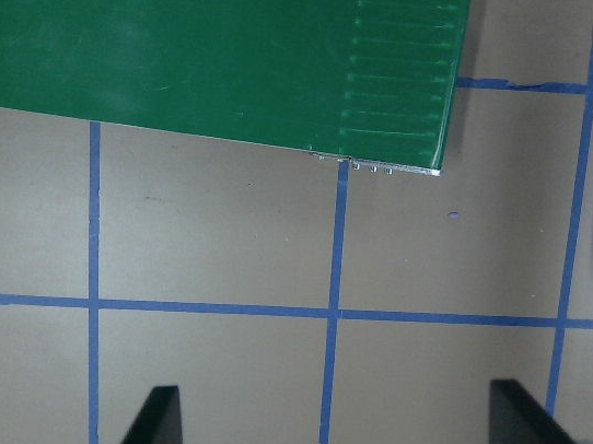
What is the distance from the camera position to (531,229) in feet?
1.699

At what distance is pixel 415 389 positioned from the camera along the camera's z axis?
54.6 cm

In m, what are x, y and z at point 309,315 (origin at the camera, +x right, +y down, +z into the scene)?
(0.013, 0.097, 0.529)

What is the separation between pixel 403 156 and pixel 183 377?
323 mm

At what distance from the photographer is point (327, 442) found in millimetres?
554

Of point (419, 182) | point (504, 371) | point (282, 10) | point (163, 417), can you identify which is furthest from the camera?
point (504, 371)

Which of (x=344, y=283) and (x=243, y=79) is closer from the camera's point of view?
(x=243, y=79)

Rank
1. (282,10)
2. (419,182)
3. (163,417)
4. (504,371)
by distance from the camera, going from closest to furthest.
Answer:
(163,417)
(282,10)
(419,182)
(504,371)

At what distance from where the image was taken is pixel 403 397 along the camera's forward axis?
0.547m

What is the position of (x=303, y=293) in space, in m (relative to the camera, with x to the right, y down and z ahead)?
(0.007, 0.074, 0.525)

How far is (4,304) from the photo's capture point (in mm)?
521

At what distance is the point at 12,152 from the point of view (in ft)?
1.620

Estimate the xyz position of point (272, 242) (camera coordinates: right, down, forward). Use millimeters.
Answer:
(-24, 20, 515)

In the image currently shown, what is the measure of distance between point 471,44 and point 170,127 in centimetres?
29.8

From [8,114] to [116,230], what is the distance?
0.152m

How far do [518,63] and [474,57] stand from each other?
44 mm

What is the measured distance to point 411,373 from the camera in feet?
1.779

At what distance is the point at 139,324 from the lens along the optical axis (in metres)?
0.528

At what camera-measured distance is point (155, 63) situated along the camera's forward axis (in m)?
0.417

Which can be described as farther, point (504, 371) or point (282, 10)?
point (504, 371)

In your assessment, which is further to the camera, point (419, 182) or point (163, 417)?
point (419, 182)

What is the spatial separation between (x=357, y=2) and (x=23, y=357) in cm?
48.0

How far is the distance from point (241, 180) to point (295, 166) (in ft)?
0.185
